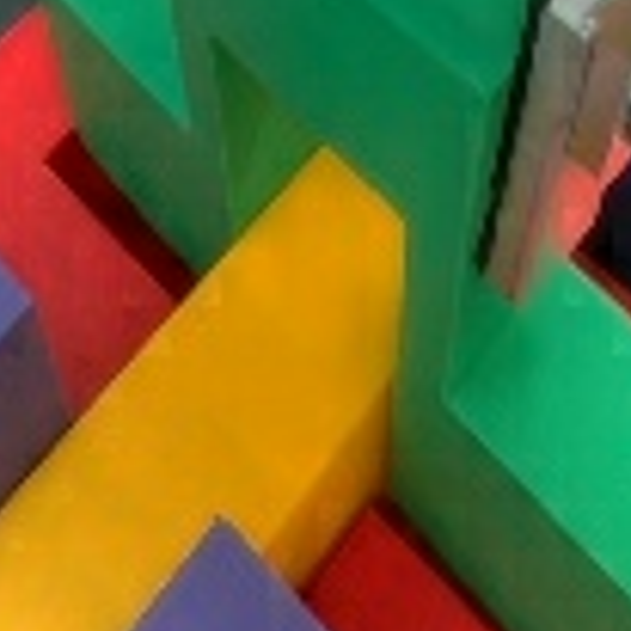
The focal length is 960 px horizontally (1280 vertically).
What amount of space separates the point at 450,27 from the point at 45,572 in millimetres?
92

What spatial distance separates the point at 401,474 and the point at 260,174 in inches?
1.99

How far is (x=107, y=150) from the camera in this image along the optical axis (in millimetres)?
219

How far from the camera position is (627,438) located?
0.150 meters

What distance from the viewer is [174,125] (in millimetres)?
180

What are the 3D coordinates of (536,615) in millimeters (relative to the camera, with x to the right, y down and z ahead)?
(38, 39, 168)

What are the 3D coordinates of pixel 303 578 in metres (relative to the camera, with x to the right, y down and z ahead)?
(-0.002, 0.037, 0.183)

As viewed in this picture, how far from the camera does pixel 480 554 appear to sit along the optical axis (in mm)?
174

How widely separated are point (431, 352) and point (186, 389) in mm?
46

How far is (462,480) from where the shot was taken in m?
0.163

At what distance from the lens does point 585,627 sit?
0.155 metres

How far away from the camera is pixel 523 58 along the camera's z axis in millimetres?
110

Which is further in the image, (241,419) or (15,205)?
(15,205)

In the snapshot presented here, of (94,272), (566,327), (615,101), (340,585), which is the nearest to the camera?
(615,101)

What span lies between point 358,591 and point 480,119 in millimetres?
95

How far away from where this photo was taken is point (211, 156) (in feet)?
0.573

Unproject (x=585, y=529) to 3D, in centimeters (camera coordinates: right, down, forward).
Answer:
(4.0, 2.4, 14.4)

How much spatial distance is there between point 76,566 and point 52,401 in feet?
0.069

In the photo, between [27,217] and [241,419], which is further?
[27,217]

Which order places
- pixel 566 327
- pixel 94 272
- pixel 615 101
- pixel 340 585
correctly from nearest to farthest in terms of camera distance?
pixel 615 101, pixel 566 327, pixel 340 585, pixel 94 272

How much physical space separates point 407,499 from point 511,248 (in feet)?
0.237

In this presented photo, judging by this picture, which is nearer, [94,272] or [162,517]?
[162,517]

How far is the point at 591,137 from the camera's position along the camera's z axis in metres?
0.109
